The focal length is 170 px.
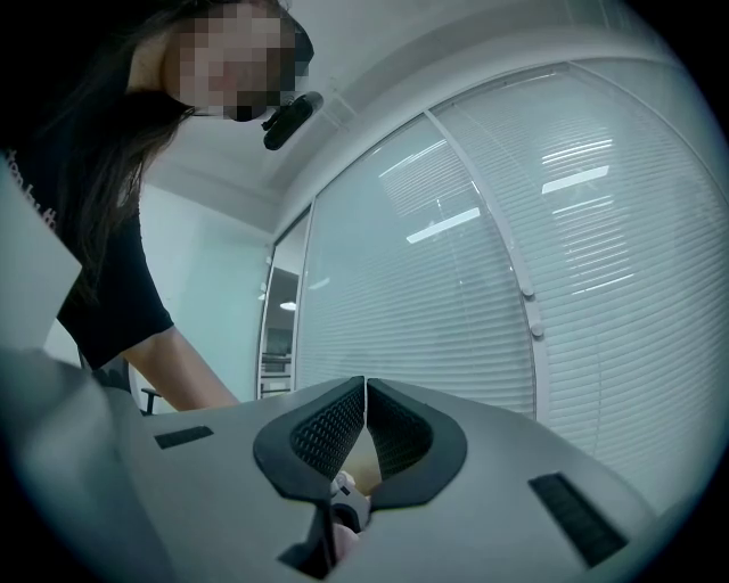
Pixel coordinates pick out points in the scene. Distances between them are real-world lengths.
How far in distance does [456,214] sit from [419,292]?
29.3cm

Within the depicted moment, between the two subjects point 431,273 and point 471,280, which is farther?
point 431,273

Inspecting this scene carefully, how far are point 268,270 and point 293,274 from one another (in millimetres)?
402

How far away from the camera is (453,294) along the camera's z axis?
470 millimetres

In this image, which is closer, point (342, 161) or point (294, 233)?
point (342, 161)

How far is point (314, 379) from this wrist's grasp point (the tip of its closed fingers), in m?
0.82

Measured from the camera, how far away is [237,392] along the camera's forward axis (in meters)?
1.24

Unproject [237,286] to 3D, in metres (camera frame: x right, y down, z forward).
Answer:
(-1.278, -0.047, 1.482)

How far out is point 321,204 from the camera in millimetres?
1188

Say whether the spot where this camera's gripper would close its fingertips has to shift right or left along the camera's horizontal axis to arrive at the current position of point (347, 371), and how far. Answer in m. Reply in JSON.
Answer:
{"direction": "left", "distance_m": 0.066}

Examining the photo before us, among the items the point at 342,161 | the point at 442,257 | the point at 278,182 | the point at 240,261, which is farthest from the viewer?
the point at 278,182

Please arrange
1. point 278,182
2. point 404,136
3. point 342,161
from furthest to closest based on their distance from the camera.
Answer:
point 278,182
point 342,161
point 404,136

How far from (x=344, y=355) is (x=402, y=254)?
472 mm

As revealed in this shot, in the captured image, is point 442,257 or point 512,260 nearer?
point 512,260

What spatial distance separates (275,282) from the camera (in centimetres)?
170.8

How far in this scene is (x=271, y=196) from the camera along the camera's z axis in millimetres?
2005

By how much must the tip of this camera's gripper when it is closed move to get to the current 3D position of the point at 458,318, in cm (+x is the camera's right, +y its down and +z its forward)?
(26.7, 2.3, 34.0)

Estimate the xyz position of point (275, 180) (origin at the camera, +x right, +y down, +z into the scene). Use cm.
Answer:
(-124.7, -152.3, 196.5)

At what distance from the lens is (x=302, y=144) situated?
161.2 cm

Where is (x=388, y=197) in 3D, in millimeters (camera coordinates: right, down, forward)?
(108, -437, 740)

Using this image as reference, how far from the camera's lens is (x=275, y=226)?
1.96m

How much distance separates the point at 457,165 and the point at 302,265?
102.2cm

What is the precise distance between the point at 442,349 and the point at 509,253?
1.053ft

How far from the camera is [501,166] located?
0.42 metres

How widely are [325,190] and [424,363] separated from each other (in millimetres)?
1346

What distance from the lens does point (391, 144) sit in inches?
33.03

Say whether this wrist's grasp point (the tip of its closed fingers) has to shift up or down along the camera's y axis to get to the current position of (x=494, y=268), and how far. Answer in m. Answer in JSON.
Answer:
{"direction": "up", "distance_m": 0.116}
